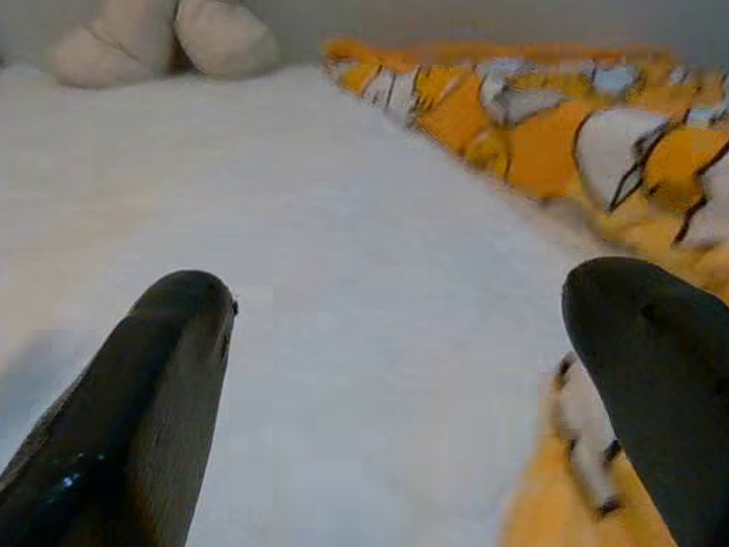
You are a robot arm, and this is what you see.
**Question:** Identify whichever of the spot at pixel [134, 50] and the white quilted mattress at [335, 279] lies farther from the camera.
**Answer:** The spot at pixel [134, 50]

**Question:** In terms of distance from the camera, does the spot at pixel [94, 369] exceed the yellow patterned duvet at [637, 139]? Reply YES or NO.
**Answer:** NO

**Question:** quick check: the spot at pixel [591, 341] or the spot at pixel [372, 352] closer to cam?
**Answer:** The spot at pixel [591, 341]

**Question:** How far would I have to move to get from the yellow patterned duvet at [637, 139] to the white quilted mattress at [335, 279] in a straight line?
**Answer:** 30.0 centimetres

